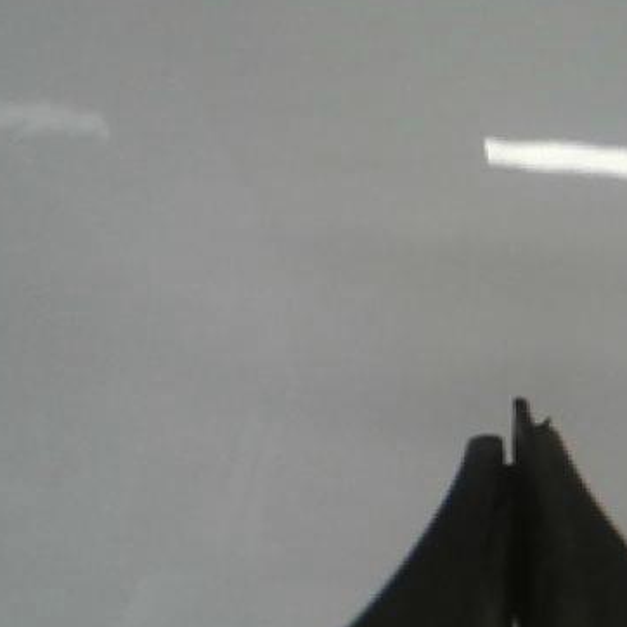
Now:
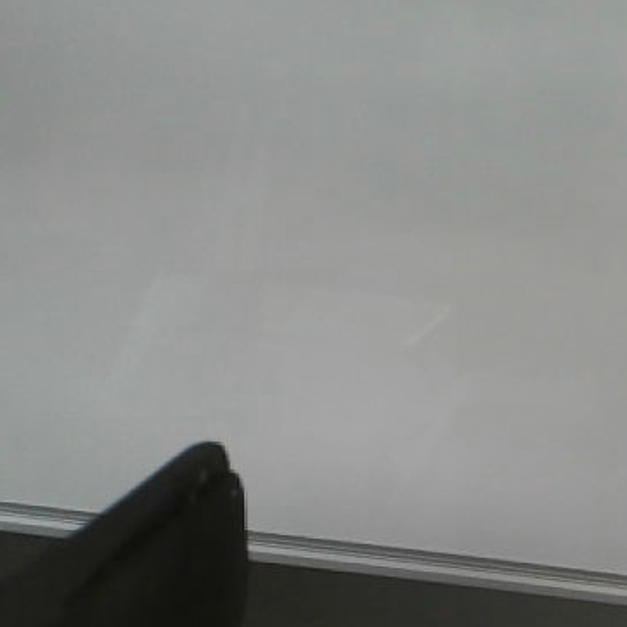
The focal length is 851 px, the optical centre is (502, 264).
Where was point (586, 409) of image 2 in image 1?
out of view
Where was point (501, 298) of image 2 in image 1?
hidden
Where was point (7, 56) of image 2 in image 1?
[118, 359]
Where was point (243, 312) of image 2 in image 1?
[269, 571]
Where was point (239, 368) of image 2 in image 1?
[259, 625]
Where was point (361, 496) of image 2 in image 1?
out of view
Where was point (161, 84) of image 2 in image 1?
[232, 379]
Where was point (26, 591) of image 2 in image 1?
on the gripper
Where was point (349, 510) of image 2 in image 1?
out of view
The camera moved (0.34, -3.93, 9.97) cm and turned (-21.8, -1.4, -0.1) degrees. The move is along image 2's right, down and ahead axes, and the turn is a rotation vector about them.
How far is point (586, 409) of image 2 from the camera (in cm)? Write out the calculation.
Match in image 1: out of view, so can't triangulate
Depth by eye ≈ 37.5 cm
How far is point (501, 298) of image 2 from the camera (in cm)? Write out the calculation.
Match in image 1: hidden, so can't triangulate
Depth by eye ≈ 35.5 cm
